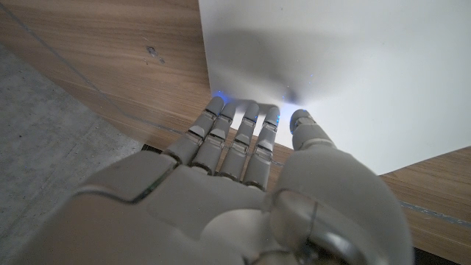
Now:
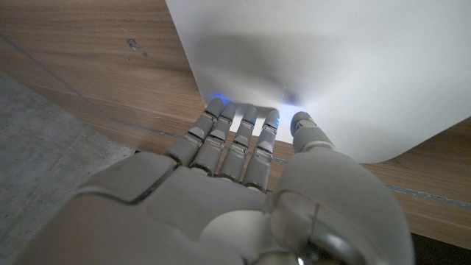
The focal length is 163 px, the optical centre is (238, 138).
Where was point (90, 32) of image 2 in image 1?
[114, 38]
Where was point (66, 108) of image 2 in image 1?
[83, 101]
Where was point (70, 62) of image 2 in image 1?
[92, 61]
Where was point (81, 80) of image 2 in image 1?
[100, 78]
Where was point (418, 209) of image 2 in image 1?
[415, 222]
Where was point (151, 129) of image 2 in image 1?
[161, 126]
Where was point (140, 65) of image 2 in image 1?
[156, 69]
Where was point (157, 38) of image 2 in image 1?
[174, 48]
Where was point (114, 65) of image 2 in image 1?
[132, 68]
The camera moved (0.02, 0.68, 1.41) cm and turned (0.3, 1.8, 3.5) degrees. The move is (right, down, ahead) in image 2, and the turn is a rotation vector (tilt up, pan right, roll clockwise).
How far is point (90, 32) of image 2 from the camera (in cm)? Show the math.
Same point in image 1: (114, 38)
Lens distortion: small, but non-square pixels can throw off triangulation
Depth: about 18.5 cm
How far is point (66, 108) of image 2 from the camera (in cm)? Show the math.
Same point in image 1: (83, 101)
Lens distortion: small
With the camera's turn undone = (83, 101) rotated by (-0.3, -1.8, -3.5) degrees = (71, 111)
Disparity in x = 71 - 66 = 5 px, too small to triangulate
Depth: about 47.9 cm
